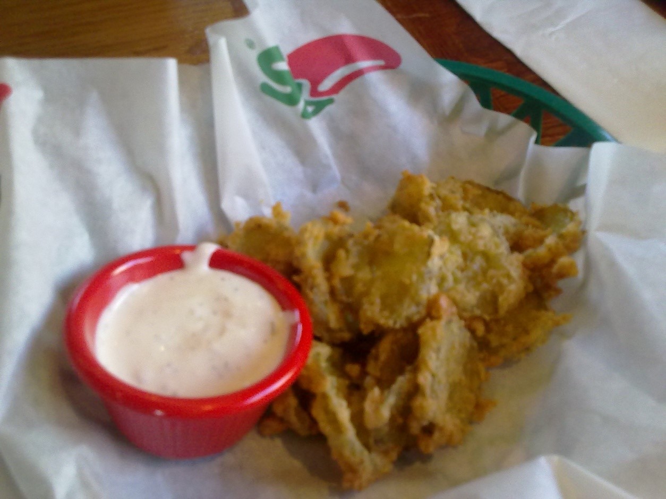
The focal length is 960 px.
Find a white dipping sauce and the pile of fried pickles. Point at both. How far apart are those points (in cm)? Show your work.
White dipping sauce: at (193, 330), depth: about 26.8 cm
Pile of fried pickles: at (413, 313), depth: about 28.9 cm
Offset across the image: about 6.3 cm
Depth offset = 28.9 - 26.8 = 2.1 cm
Total distance = sqrt(offset across the image^2 + depth offset^2) = sqrt(6.3^2 + 2.1^2) = 6.6 cm
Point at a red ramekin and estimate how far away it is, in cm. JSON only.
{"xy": [168, 412], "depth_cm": 25.0}
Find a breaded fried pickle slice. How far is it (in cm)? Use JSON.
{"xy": [341, 420], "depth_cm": 27.3}
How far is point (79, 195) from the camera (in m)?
0.286
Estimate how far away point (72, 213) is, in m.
0.283
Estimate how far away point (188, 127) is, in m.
0.320
